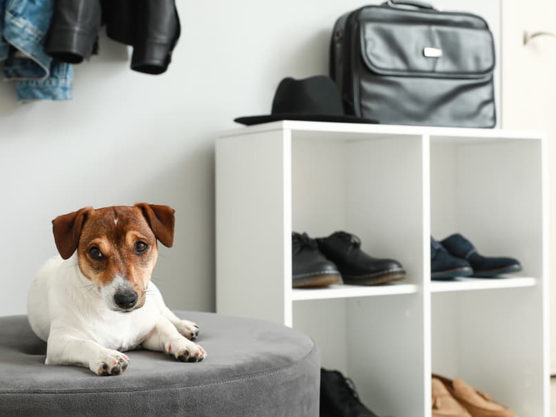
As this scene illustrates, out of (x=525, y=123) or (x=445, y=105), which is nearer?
(x=445, y=105)

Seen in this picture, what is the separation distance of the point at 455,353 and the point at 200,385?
1471 mm

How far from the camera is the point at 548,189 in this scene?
2.48 m

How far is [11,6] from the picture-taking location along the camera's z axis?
63.6 inches

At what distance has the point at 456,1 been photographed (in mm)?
2329

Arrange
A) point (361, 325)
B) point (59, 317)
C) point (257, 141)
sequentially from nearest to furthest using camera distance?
point (59, 317) < point (257, 141) < point (361, 325)

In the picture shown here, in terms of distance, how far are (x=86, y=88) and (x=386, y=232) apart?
2.89 feet

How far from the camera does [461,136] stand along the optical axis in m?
1.91

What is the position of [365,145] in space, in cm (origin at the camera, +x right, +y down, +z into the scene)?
(25, -18, 203)

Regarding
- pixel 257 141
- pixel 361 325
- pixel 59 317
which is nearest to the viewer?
pixel 59 317

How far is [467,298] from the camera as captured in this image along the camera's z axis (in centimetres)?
223

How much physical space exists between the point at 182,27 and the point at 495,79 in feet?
3.48

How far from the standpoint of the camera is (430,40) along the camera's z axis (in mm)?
2030

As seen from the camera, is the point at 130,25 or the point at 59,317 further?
the point at 130,25

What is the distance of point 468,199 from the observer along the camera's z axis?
2.25 metres

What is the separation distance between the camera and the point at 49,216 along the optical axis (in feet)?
6.05

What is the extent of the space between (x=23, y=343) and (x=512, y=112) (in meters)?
1.76

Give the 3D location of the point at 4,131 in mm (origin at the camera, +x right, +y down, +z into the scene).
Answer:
(-680, -192, 1797)

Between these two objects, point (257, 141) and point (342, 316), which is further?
point (342, 316)

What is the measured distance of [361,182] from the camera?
2049 mm

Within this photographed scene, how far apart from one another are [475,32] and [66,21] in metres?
1.15

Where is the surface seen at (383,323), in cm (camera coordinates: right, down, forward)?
(29, 32, 197)

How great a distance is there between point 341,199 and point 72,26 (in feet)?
3.00
